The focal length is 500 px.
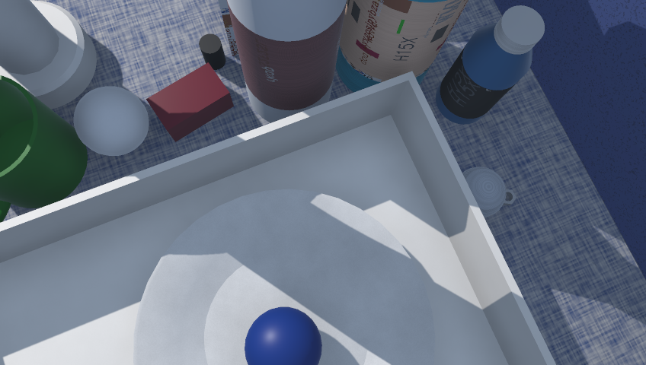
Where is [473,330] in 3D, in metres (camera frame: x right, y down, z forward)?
(0.124, 0.122, 0.407)

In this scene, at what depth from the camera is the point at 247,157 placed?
0.399 m

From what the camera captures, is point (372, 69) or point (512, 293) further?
point (372, 69)

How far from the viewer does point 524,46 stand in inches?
13.16

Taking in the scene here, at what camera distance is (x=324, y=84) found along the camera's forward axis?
0.384m

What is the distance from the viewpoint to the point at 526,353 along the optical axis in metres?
0.361

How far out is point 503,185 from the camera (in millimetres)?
402

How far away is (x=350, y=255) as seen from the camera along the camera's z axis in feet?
1.335

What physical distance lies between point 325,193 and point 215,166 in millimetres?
98

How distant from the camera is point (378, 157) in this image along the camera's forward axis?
438 mm

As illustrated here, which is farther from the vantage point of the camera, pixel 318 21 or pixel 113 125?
pixel 113 125

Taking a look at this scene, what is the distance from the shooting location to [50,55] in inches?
15.88

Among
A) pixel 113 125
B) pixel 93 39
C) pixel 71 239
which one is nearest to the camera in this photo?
pixel 113 125

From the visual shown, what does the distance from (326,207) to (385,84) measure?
0.109 metres

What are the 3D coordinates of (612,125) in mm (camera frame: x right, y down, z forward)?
(407, -81, 698)

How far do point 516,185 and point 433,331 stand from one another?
15.4 cm

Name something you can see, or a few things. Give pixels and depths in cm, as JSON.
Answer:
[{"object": "ball", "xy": [486, 189], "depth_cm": 39.5}, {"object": "bottle", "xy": [490, 65], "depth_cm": 36.0}, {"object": "block", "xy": [191, 102], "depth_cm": 41.2}]

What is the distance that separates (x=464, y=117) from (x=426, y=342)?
19.4 centimetres
